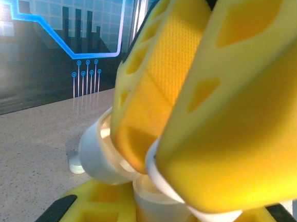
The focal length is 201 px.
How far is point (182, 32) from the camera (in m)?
0.060
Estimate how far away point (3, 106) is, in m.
0.531
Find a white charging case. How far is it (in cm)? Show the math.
Pixel: (100, 158)
Edge pixels: (90, 125), (117, 184)
Size in the image = √((117 - 90)² + (184 - 125)²) = 65 px
Real size ≈ 1.8 cm
Distance from the camera = focal length · real size / size in the image = 201 · 1.8 / 65 = 5.6 cm
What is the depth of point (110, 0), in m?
0.707
